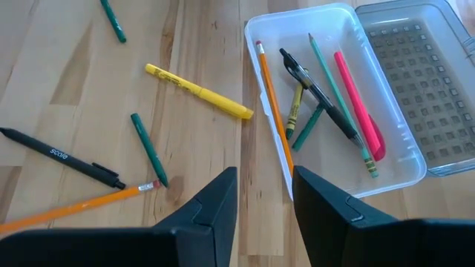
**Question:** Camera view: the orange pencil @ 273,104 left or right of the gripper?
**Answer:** Right.

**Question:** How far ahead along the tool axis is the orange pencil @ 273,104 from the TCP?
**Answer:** Roughly 17 cm.

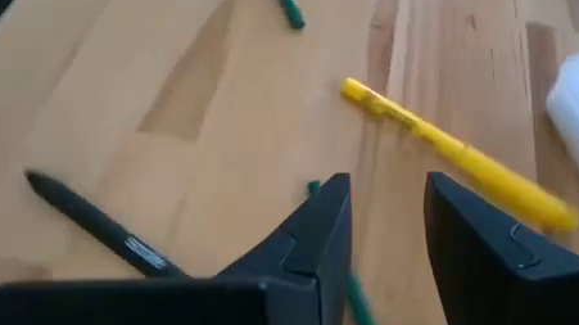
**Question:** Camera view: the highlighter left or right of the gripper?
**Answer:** Right.

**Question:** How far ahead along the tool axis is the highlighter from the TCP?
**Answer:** Roughly 10 cm.

